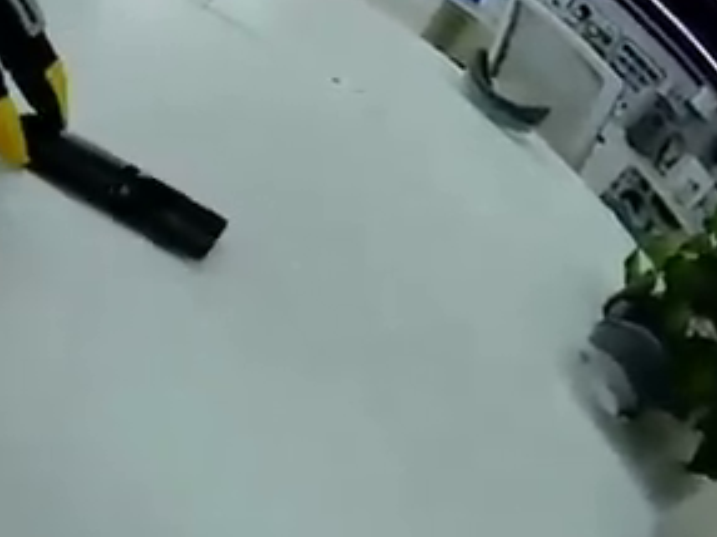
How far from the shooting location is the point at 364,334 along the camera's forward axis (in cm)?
33.6

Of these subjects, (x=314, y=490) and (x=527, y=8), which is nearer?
(x=314, y=490)

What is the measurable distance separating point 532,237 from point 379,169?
23.9cm

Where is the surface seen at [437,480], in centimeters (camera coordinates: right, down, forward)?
(5.2, 12.1, 29.5)

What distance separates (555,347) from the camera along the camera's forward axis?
0.491 metres

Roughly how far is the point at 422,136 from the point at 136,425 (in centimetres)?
50.8

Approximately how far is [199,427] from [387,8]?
8.853 feet

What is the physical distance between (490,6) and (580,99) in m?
2.052

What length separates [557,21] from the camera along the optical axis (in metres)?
1.167

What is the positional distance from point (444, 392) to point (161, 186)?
0.223 meters

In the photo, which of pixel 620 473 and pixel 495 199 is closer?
pixel 620 473

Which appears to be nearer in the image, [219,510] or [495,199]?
[219,510]

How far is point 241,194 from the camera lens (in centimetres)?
35.9

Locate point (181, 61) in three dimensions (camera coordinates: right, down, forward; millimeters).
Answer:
(-151, -200, 452)

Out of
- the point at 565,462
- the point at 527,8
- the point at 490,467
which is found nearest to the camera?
the point at 490,467

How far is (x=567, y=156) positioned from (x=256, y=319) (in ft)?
3.767

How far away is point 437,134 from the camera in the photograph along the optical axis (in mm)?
666

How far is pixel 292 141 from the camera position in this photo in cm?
44.8

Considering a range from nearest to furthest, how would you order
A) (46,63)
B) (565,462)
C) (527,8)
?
(46,63), (565,462), (527,8)

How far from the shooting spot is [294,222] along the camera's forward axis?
372 mm

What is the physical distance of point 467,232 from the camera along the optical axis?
1.713 feet

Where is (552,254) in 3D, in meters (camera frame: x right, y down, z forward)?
(0.248, -0.025, 0.637)

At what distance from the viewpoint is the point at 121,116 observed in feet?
1.148
